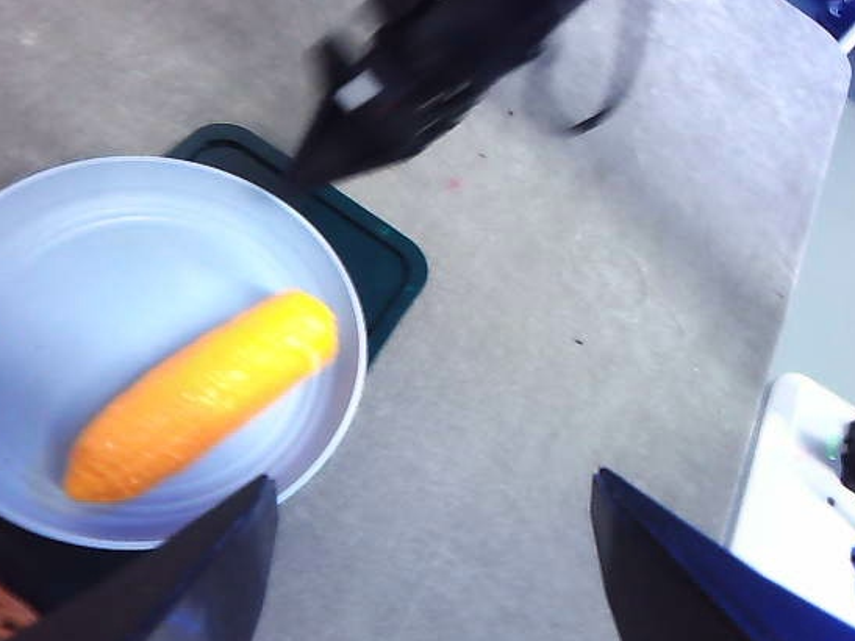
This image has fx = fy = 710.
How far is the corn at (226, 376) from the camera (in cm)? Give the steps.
Actual size ≈ 14.5 cm
Edges: (65, 492), (326, 305)
Apparent size = √((326 - 65)² + (492 - 305)²) = 321 px
Depth = focal length · actual size / apparent size = 710 · 14.5 / 321 = 32.1 cm
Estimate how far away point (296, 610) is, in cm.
33.1
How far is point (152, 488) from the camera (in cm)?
32.8
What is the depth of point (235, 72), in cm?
46.8
